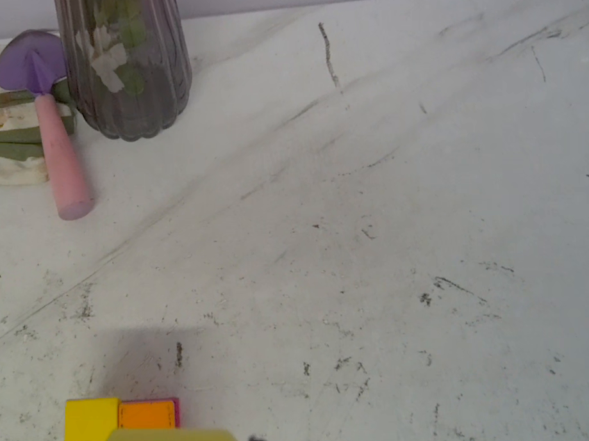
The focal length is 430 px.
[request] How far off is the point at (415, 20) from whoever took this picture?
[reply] about 44.5 cm
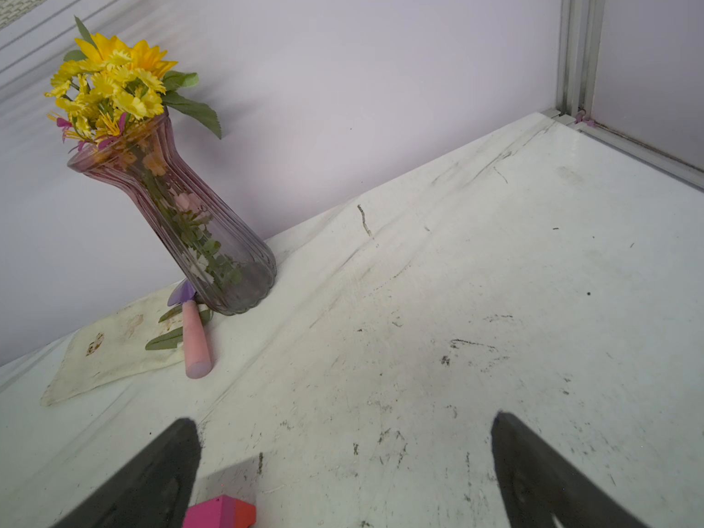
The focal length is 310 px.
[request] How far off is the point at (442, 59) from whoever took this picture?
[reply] about 39.5 cm
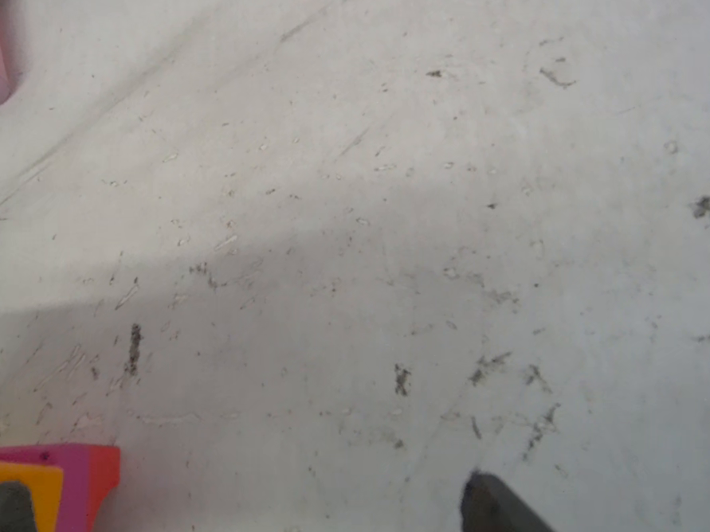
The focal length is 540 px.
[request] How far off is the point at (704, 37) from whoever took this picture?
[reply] about 18.9 cm
